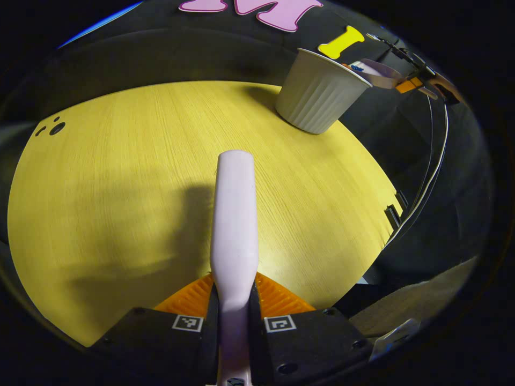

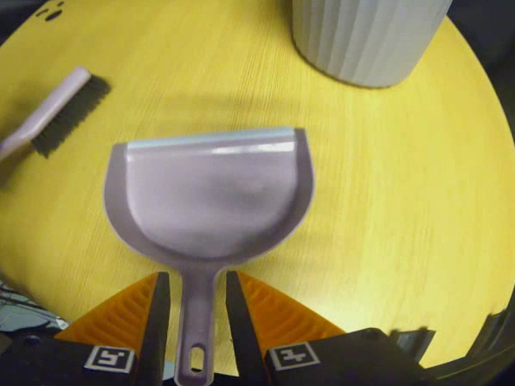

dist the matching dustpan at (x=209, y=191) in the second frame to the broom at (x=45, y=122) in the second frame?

194 mm

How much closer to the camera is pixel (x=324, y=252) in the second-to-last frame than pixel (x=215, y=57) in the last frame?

56 mm

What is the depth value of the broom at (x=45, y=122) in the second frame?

213 mm

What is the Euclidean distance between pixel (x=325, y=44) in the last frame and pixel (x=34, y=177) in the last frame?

347 mm

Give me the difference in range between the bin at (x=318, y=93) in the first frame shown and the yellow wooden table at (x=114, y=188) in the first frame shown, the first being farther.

95 mm

